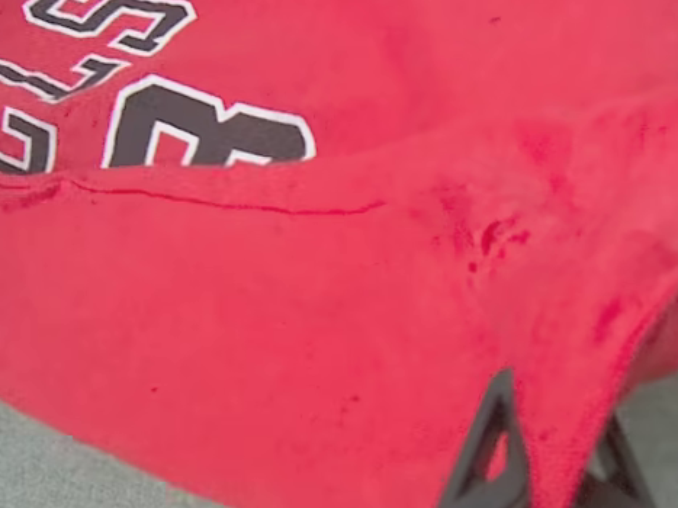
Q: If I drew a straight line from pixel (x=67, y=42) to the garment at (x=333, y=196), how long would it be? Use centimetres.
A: 14.3
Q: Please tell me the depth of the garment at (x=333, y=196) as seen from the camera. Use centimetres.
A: 19.9
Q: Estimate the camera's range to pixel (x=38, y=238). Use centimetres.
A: 24.6
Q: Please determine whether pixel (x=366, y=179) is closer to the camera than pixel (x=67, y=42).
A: yes
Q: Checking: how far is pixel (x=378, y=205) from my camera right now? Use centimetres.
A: 19.0
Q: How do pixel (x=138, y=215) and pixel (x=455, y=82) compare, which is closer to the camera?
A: pixel (x=455, y=82)
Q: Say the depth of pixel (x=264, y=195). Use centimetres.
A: 21.1
